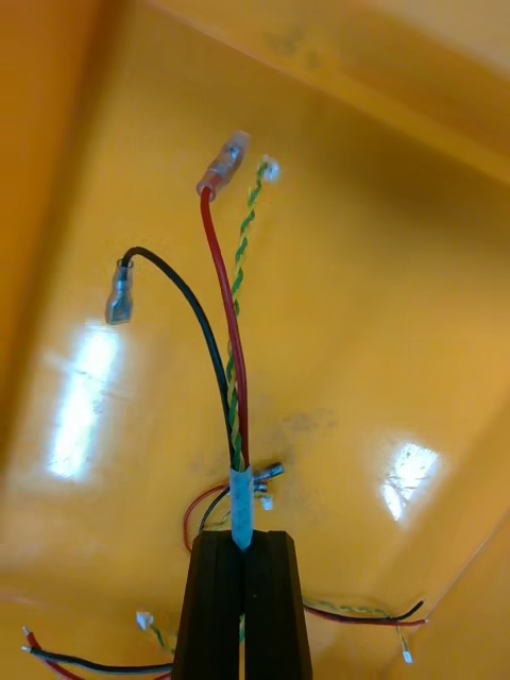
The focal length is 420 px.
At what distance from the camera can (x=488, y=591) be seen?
22.2 centimetres

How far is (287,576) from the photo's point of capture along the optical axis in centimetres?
8.9

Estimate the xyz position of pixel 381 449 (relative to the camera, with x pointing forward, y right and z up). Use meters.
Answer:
(0.208, 0.068, -0.055)

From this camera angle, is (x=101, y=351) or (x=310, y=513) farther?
(x=310, y=513)

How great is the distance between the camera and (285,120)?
15.9cm

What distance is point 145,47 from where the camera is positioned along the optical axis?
0.495ft

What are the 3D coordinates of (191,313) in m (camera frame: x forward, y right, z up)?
(0.184, -0.024, 0.011)

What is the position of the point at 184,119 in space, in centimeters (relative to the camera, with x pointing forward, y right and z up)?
(15.9, -2.3, 8.4)

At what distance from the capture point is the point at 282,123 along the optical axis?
0.160 metres

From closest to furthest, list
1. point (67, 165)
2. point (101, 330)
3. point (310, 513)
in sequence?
point (67, 165) → point (101, 330) → point (310, 513)

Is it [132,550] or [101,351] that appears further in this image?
[132,550]

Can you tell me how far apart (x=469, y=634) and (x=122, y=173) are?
0.287 metres

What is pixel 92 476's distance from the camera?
8.32 inches

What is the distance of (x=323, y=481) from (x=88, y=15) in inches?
8.60

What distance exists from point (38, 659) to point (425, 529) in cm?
21.7

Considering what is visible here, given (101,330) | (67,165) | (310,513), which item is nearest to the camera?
(67,165)

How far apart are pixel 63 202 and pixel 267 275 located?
0.289ft

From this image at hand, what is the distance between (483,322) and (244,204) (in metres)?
0.118

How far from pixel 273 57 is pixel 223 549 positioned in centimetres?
16.1

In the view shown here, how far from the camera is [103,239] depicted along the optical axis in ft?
0.569

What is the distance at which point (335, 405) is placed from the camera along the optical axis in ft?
0.654

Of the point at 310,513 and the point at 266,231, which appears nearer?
the point at 266,231

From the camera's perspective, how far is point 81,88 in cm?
15.3
